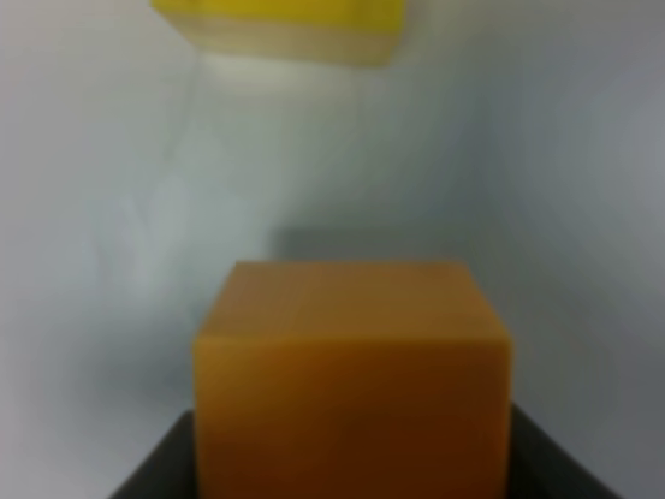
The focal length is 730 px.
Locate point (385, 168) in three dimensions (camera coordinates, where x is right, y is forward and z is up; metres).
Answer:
(0.011, 0.159, 0.017)

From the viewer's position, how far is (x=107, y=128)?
0.158 m

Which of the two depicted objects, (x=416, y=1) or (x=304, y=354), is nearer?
(x=304, y=354)

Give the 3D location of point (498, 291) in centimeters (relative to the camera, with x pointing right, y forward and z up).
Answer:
(3.6, 16.1, -0.9)

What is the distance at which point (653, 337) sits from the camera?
0.530 feet

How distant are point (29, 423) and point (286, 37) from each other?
4.06 inches

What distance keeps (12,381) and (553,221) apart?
124mm

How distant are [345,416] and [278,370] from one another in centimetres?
1.1

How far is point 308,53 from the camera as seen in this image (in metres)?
0.146

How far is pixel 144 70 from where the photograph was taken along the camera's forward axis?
0.515 feet

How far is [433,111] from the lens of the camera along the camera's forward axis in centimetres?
15.7

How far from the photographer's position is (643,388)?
16.2cm

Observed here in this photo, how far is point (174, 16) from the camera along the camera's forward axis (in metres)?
0.122

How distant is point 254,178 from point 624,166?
0.259 feet

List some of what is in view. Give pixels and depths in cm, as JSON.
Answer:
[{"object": "loose yellow cube", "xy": [279, 10], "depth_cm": 11.8}, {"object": "orange cube", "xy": [351, 403], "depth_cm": 10.0}]

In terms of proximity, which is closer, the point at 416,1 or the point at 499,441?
the point at 499,441

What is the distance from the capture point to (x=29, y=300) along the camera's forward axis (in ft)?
0.531

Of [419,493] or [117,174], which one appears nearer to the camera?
[419,493]
